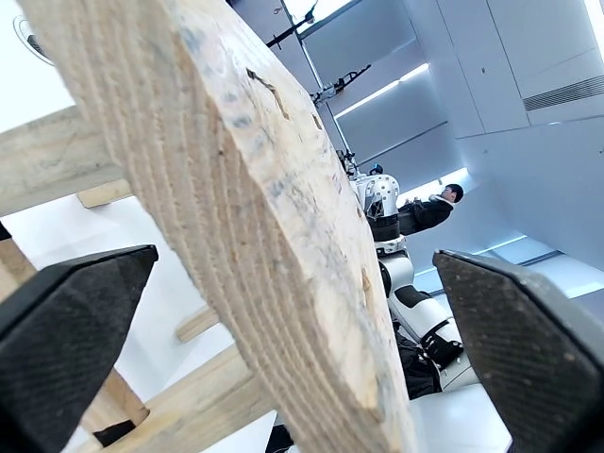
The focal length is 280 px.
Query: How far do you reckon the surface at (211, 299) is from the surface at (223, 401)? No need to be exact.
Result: 9 centimeters
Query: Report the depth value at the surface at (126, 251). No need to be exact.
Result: 9 centimeters
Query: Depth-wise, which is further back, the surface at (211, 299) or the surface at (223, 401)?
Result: the surface at (223, 401)
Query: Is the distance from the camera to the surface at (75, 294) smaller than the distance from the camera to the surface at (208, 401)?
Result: yes
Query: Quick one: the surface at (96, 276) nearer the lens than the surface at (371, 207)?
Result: yes
